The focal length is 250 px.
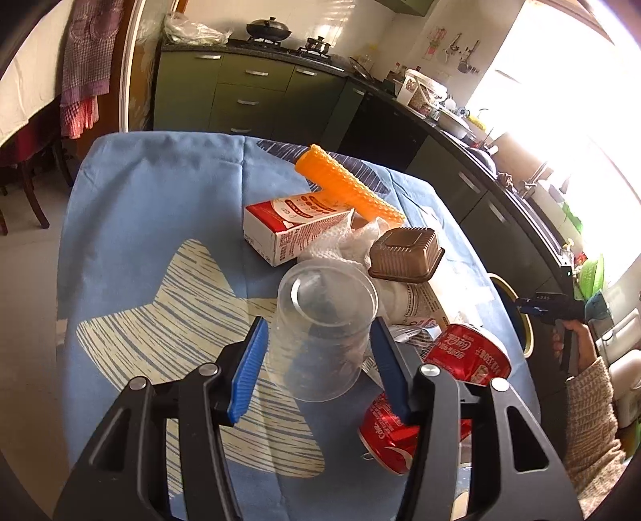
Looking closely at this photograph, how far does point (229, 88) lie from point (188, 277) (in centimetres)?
157.7

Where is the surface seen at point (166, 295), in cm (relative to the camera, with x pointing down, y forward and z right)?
(2.8, 17.5, -12.6)

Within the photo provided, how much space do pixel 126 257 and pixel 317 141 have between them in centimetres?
189.7

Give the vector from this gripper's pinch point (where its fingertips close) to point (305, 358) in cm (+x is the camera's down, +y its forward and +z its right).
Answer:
(2.2, 0.8, -0.8)

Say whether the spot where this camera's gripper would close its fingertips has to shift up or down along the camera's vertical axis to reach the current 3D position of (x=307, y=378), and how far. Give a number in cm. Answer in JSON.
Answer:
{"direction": "down", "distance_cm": 4.0}

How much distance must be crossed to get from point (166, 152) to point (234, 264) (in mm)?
207

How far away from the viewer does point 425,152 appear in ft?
3.25

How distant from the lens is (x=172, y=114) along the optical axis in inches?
46.78

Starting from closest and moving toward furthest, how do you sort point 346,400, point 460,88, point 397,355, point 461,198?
point 397,355 → point 346,400 → point 461,198 → point 460,88

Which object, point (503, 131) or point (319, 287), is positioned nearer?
point (319, 287)

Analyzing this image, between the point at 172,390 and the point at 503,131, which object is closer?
the point at 172,390

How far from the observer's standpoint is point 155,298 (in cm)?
17.1

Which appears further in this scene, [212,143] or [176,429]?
[212,143]

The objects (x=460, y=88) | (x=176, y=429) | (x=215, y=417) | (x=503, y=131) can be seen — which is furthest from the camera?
(x=460, y=88)

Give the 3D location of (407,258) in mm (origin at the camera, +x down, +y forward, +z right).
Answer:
(-3, 204, 77)

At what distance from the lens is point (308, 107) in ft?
4.98

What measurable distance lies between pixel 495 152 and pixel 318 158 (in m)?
1.40

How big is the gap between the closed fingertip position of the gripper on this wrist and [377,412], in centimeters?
7.9

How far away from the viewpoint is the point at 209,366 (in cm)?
7.4

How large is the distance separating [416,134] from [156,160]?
1.13 meters

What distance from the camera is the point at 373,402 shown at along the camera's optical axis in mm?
159

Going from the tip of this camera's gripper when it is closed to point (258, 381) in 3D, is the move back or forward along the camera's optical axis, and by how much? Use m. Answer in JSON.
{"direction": "forward", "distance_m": 0.035}

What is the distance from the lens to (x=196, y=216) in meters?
0.24

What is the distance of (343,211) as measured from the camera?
0.864 ft

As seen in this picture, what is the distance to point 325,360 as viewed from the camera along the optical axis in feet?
0.45

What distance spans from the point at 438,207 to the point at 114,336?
1.764 ft

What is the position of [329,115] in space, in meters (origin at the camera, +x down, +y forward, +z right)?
(-1.110, 1.625, 0.086)
